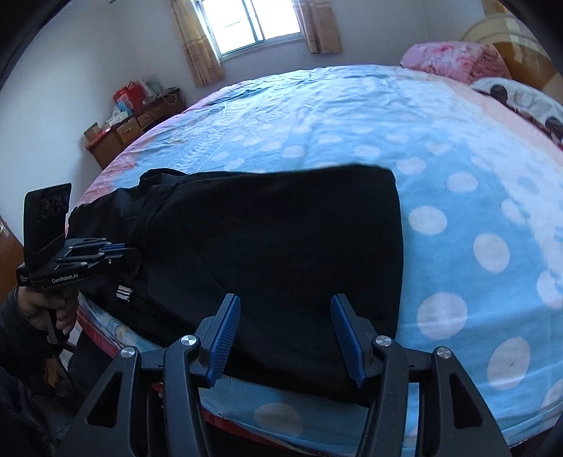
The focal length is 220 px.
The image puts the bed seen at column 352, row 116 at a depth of 31 cm.
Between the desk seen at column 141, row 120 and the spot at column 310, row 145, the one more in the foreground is the spot at column 310, row 145.
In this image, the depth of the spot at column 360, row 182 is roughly 15 cm.
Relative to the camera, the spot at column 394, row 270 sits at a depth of 12 cm.
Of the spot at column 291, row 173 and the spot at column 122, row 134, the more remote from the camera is the spot at column 122, row 134.
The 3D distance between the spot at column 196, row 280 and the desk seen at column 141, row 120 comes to 231 cm.
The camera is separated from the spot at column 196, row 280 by 16 cm.
